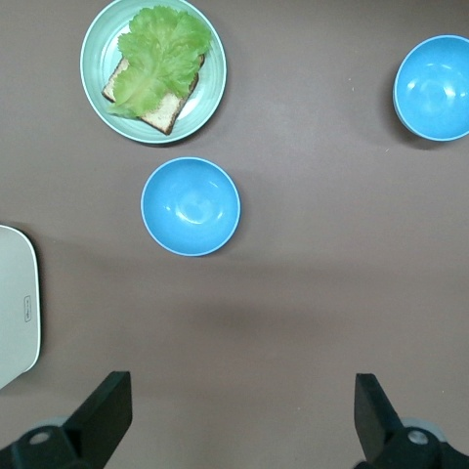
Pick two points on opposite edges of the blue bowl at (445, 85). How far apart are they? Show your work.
Real span ≈ 13.5 cm
Opposite edges: (444, 35), (444, 140)
Span in the image = 140 − 35 = 105 px
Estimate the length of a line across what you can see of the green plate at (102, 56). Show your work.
Real span ≈ 20.1 cm
Opposite edges: (80, 71), (226, 71)
Span in the image = 226 − 80 = 146 px
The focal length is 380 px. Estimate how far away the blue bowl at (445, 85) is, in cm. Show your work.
Depth = focal length × real span ÷ span in the image = 380 × 13.5 ÷ 105 = 48.9 cm
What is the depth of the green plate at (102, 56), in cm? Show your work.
Depth = focal length × real span ÷ span in the image = 380 × 20.1 ÷ 146 = 52.3 cm
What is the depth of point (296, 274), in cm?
58.3
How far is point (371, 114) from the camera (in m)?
0.551
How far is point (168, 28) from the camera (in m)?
0.509
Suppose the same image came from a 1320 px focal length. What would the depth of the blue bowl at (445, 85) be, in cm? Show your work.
Depth = focal length × real span ÷ span in the image = 1320 × 13.5 ÷ 105 = 169.7 cm
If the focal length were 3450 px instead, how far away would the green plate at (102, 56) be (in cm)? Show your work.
Depth = focal length × real span ÷ span in the image = 3450 × 20.1 ÷ 146 = 475.0 cm
